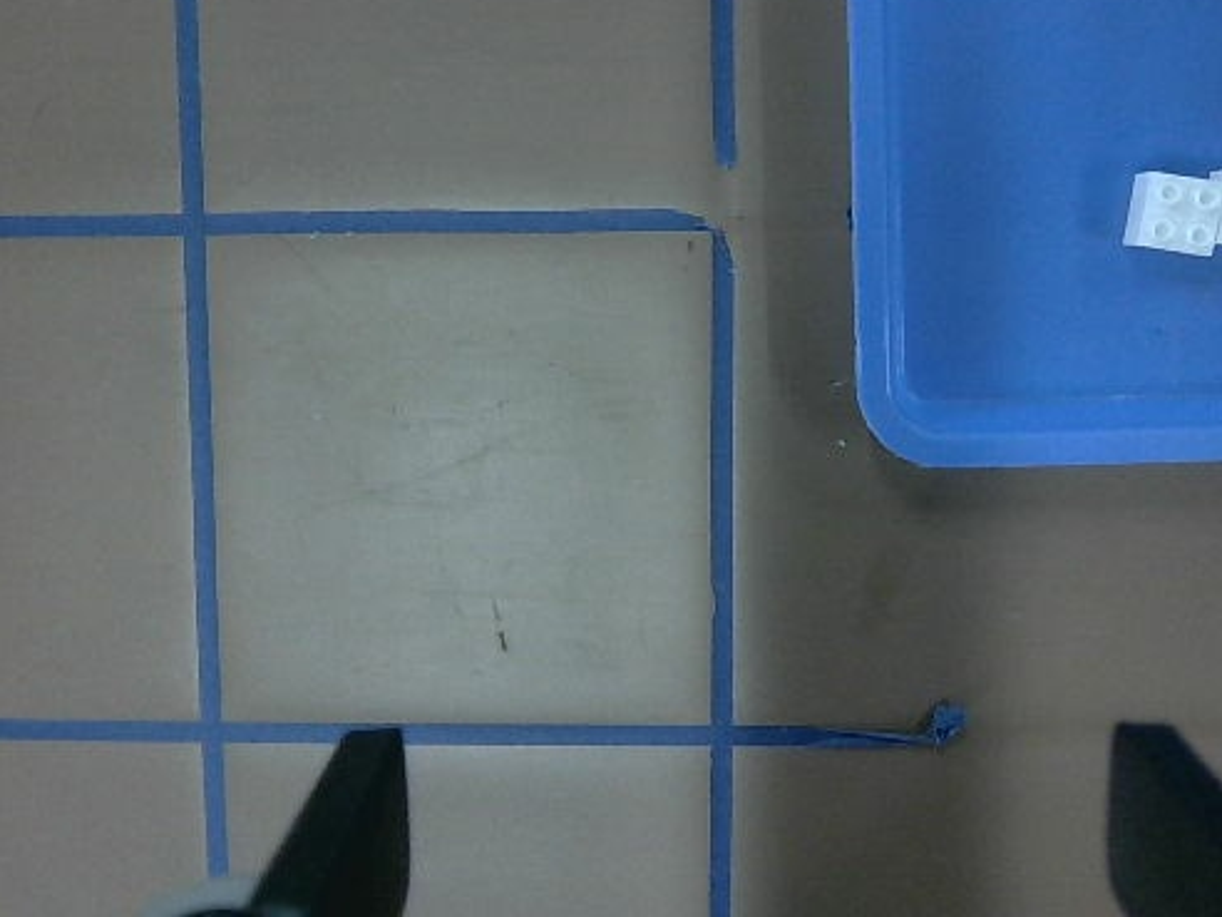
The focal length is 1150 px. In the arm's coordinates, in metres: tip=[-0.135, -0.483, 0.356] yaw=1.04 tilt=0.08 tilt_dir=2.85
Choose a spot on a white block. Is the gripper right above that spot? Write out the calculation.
White block: pixel (1173, 214)
Going straight down, the gripper lands at: (723, 419)
Error right in the picture ≈ 0.194 m
Error up in the picture ≈ 0.087 m
Picture right, in the arm's axes = (cos(yaw), sin(yaw)) = (cos(1.04), sin(1.04)) = (0.506, 0.862)
Picture up, in the arm's axes = (-sin(yaw), cos(yaw)) = (-0.862, 0.506)
Move = error right × picture right + error up × picture up = 0.194 × (0.506, 0.862) + 0.087 × (-0.862, 0.506) = (0.023, 0.211) m
Target = tip + move = (-0.135, -0.483) + (0.023, 0.211) = (-0.112, -0.272) m
Distance to move = √(0.023² + 0.211²) = 0.212 m
Lined up (within 0.02 m)? 0.212 ≥ 0.02, so no
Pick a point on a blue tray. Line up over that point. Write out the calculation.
Blue tray: pixel (1096, 3)
Going straight down, the gripper lands at: (723, 419)
Error right in the picture ≈ 0.167 m
Error up in the picture ≈ 0.180 m
Picture right, in the arm's axes = (cos(yaw), sin(yaw)) = (cos(1.04), sin(1.04)) = (0.506, 0.862)
Picture up, in the arm's axes = (-sin(yaw), cos(yaw)) = (-0.862, 0.506)
Move = error right × picture right + error up × picture up = 0.167 × (0.506, 0.862) + 0.180 × (-0.862, 0.506) = (-0.071, 0.235) m
Target = tip + move = (-0.135, -0.483) + (-0.071, 0.235) = (-0.206, -0.248) m
Distance to move = √((-0.071)² + 0.235²) = 0.245 m
Lined up already (within 0.02 m)? 0.245 ≥ 0.02, so no
